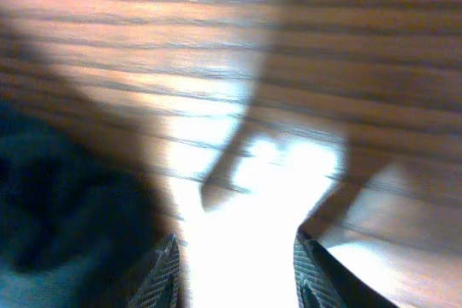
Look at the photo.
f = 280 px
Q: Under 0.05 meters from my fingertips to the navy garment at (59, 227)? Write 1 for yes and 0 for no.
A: 0
